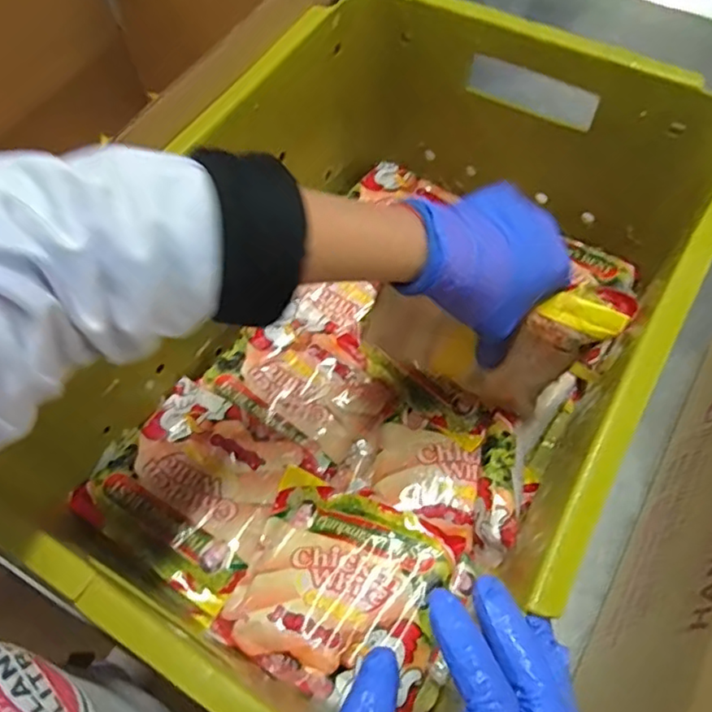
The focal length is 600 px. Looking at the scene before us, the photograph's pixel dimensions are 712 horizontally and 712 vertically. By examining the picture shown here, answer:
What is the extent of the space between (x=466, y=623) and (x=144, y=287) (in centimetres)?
20.6

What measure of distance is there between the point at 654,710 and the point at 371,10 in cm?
55.7

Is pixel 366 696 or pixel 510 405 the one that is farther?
pixel 510 405

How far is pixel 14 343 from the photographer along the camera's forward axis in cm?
24.0

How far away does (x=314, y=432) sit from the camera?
536 millimetres

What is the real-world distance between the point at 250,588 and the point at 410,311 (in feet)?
0.802

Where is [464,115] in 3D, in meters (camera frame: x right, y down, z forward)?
(0.104, -0.231, 0.593)

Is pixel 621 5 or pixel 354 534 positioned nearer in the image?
pixel 354 534

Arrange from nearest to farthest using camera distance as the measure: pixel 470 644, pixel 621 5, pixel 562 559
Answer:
pixel 470 644
pixel 562 559
pixel 621 5

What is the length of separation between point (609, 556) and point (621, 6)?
0.876 m

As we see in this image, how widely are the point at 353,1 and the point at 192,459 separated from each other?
1.351 feet

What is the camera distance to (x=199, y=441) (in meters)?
0.518

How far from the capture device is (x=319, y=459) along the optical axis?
524 mm

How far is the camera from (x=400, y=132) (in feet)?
2.042

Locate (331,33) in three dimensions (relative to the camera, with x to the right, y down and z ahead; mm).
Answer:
(-22, -277, 530)

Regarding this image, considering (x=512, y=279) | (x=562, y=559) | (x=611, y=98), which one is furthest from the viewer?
(x=611, y=98)

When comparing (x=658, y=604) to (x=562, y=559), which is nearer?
(x=562, y=559)

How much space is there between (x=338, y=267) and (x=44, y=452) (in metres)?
0.296

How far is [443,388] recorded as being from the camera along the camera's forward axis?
54.5cm

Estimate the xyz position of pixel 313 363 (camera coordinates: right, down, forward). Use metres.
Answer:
(-0.041, 0.008, 0.568)

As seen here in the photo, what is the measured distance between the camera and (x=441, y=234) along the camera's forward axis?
0.342 metres

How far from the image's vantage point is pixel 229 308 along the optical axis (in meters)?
0.332

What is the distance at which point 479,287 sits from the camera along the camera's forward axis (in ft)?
1.182
